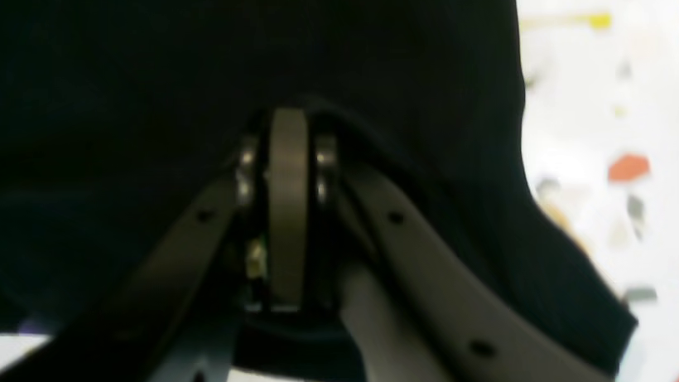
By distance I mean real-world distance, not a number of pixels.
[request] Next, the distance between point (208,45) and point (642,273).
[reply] 7.2 inches
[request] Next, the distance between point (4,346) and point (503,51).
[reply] 10.1 inches
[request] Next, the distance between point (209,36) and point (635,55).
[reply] 6.0 inches
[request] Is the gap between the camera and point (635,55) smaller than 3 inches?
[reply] No
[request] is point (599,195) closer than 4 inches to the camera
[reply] No
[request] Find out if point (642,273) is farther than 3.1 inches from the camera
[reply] Yes
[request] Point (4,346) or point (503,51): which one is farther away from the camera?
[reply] Point (4,346)
